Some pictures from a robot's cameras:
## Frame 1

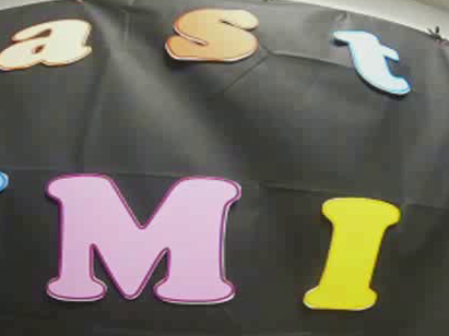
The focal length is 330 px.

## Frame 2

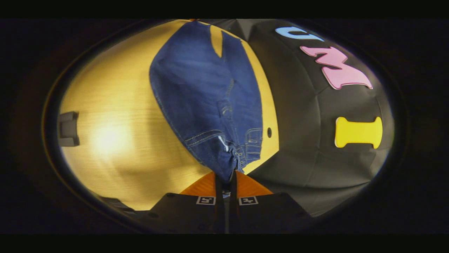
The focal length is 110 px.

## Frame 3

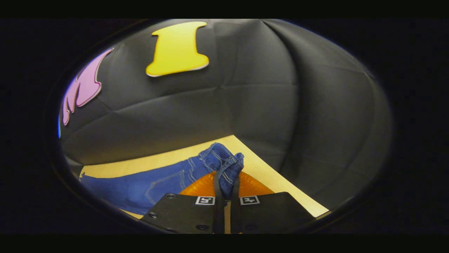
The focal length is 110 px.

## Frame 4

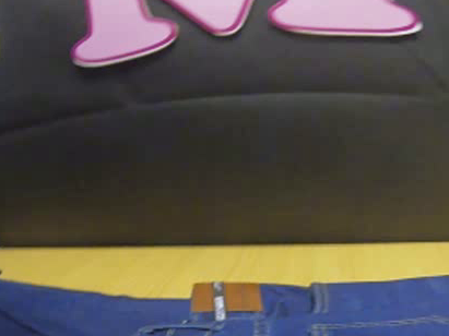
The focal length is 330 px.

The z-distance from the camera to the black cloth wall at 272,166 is 0.37 m.
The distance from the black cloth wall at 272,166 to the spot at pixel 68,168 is 0.27 m.
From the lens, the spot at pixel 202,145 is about 0.38 m away.
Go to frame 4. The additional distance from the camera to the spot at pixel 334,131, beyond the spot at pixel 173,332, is 0.12 m.
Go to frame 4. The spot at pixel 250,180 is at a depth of 0.39 m.
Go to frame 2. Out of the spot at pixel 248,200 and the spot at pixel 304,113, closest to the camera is the spot at pixel 248,200.
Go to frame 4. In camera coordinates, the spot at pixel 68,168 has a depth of 0.43 m.
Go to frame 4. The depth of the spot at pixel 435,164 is 0.32 m.
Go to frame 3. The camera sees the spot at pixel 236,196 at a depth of 0.08 m.
